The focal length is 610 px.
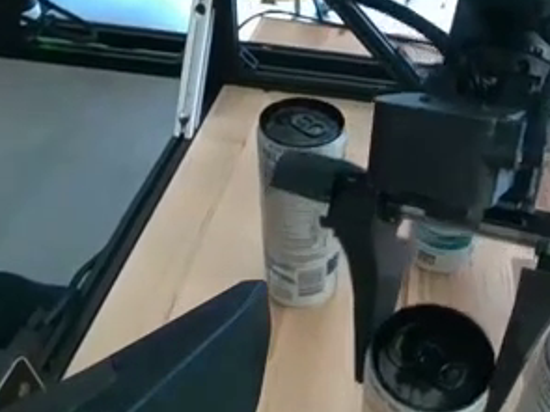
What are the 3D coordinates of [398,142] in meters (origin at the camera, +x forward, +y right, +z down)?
(0.211, 0.044, -0.022)

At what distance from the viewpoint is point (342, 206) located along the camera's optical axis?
269mm

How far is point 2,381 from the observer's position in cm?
37.9

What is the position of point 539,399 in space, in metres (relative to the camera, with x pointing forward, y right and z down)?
(0.264, 0.122, 0.091)

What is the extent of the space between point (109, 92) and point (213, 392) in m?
2.323

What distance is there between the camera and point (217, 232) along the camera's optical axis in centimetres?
53.8

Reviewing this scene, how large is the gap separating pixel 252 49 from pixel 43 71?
1887 mm

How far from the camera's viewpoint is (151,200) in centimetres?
57.3

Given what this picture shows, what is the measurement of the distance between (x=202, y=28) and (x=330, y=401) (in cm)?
40.8

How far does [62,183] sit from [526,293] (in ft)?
6.010

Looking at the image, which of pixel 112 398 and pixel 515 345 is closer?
pixel 112 398

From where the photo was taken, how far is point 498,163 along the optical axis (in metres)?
0.194

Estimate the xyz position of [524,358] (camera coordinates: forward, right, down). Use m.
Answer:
(0.241, 0.105, 0.065)

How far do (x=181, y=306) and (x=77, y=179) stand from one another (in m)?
1.537

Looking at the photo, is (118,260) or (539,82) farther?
(118,260)

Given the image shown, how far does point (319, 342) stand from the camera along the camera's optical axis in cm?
44.9

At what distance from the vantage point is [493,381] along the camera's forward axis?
247 mm

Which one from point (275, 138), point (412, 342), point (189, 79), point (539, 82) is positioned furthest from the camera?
point (189, 79)

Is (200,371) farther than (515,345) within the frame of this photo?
No

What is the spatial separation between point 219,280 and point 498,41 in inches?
12.81

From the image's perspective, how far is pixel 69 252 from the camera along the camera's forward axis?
1.703 meters

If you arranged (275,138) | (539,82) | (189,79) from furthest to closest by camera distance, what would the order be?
(189,79), (275,138), (539,82)

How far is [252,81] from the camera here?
2.329 feet
